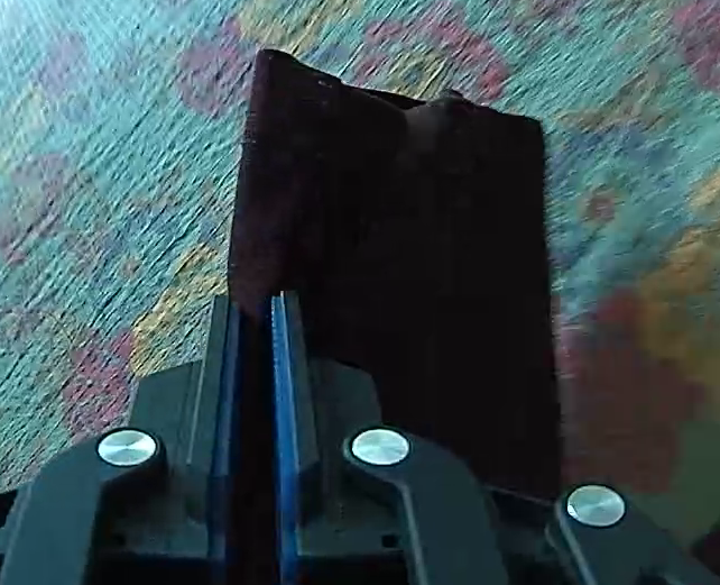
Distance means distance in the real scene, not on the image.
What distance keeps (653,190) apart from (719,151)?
2.6cm

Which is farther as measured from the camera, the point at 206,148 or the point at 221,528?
the point at 206,148

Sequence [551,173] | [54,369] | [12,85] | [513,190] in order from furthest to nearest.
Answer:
[12,85]
[54,369]
[551,173]
[513,190]

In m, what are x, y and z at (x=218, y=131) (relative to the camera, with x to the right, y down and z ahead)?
(-0.064, -0.072, 0.299)

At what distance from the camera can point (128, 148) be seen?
325mm

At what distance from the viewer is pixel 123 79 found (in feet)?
1.160

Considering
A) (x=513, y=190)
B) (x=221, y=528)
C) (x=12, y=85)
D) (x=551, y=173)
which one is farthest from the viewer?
(x=12, y=85)

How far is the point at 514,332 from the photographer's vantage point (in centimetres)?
17.5

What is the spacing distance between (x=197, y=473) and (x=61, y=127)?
0.342 meters

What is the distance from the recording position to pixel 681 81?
207mm

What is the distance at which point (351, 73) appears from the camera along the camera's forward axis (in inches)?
10.91

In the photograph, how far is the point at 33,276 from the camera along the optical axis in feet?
1.060

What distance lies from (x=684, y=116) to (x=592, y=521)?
172 mm

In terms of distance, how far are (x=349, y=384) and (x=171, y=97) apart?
26.6 centimetres

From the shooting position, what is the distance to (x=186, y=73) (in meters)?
0.328

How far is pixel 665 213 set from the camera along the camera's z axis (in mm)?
198

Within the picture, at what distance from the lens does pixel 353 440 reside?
0.086 m

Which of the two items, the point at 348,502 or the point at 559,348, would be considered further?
the point at 559,348

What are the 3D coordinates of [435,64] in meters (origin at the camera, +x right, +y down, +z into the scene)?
(0.031, -0.088, 0.258)

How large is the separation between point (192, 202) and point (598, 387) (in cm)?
18.6

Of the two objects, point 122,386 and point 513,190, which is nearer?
point 513,190

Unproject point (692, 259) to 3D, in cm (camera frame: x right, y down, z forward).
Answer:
(10.0, -0.5, 18.9)

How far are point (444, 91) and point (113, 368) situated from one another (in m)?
0.175
